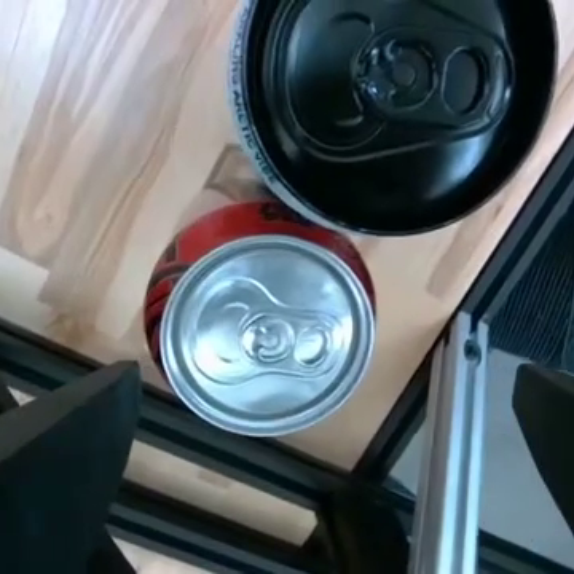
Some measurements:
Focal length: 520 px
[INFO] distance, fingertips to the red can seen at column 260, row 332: 1 inch.
